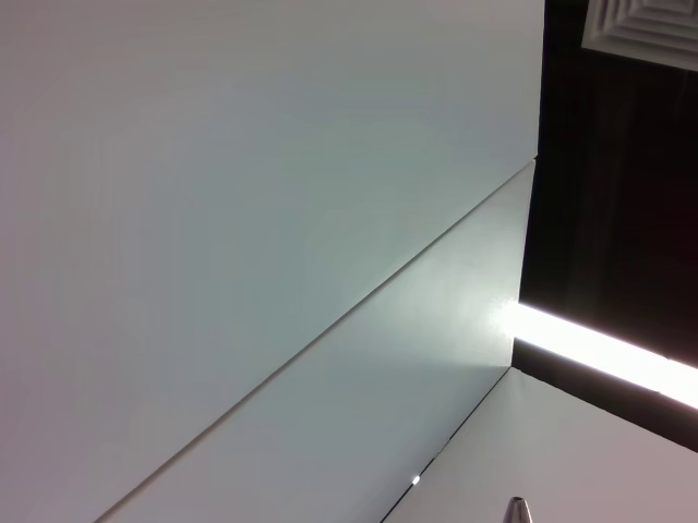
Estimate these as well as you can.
The distance between the camera and the spot at (543, 294) comes out to 3.364 m.
Measured from the camera, the spot at (448, 321) is 0.906 m away.
Depth-wise, of the spot at (635, 159) and the spot at (404, 499), the nearer is the spot at (404, 499).
The spot at (610, 206) lies at roughly 2.880 m from the camera.
The picture puts the spot at (175, 214) at a depth of 0.462 m.
The real-world distance between the spot at (404, 499) and the spot at (635, 159) is approximately 2.204 m.
The estimated depth of the spot at (276, 397) from the camera is 0.627 m.
Taking depth into account, the spot at (276, 397) and the spot at (448, 321) are 0.350 m apart.
